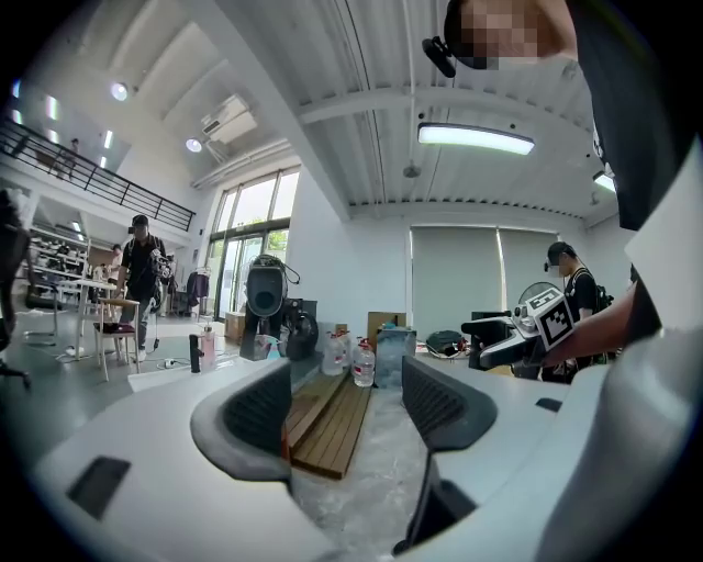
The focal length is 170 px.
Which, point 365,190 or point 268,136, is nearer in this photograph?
point 365,190

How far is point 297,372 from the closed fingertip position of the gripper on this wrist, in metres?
2.155

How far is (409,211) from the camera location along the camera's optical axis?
3.012 metres

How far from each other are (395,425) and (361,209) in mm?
3457

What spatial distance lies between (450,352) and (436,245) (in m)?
1.971

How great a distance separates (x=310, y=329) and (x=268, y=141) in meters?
5.702

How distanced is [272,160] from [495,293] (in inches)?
266.22

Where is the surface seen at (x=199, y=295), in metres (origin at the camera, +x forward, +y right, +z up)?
(4.173, -4.772, -0.560)

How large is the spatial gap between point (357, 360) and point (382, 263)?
5.776 ft

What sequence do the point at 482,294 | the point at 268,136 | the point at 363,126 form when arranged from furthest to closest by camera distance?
the point at 268,136, the point at 482,294, the point at 363,126

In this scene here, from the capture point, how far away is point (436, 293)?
2898 millimetres

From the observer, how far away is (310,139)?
4.907 feet

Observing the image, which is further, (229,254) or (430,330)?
(229,254)

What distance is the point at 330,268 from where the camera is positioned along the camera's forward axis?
327.3cm

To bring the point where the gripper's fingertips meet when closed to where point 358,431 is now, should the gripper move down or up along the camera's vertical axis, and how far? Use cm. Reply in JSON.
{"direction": "down", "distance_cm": 130.0}

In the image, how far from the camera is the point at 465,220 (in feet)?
9.311

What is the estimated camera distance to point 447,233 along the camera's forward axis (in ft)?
9.877

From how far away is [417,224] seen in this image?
305.7 centimetres

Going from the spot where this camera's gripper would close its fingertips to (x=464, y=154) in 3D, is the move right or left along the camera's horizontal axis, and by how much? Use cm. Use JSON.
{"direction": "right", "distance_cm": 148.9}

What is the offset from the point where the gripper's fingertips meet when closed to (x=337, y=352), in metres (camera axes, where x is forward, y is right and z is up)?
(2.043, -0.191, -0.967)

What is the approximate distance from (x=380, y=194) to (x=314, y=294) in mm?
2293

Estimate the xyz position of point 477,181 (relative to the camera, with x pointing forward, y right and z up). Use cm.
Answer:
(211.6, 205.3, 157.6)

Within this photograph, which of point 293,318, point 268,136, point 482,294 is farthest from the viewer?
point 268,136

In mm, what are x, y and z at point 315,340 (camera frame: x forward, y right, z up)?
(2045, -455, -808)

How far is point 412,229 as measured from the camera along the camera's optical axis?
3152 mm

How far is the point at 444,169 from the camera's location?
2.030 m
